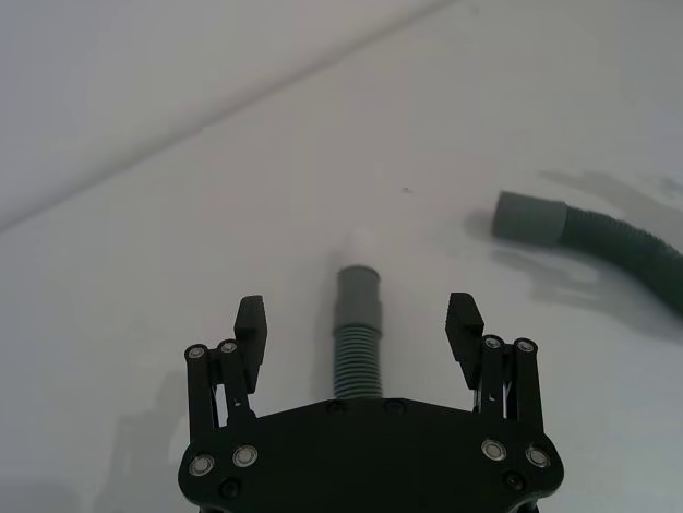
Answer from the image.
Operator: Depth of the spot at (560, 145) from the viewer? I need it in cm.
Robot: 34.6 centimeters.
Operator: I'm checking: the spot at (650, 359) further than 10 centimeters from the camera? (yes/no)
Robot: Yes.
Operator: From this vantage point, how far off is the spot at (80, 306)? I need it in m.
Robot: 0.220 meters.
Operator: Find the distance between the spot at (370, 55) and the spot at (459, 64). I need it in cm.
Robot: 8.9 centimeters.
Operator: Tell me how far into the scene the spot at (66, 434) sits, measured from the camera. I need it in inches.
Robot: 7.1 inches.
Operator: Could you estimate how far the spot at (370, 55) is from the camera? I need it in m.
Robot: 0.408 meters.
